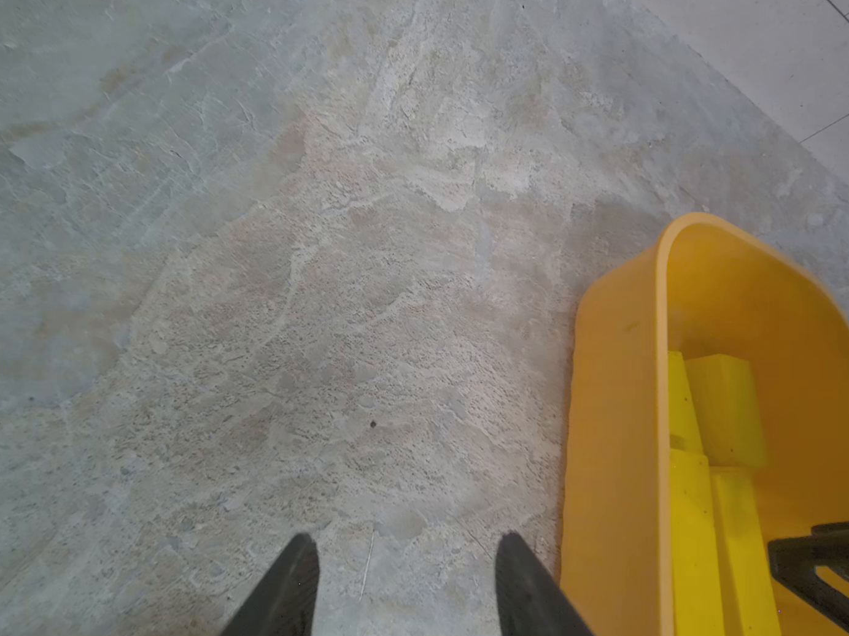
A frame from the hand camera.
Would the gripper have to move left or right to meet the tub near <615, 405>?
right
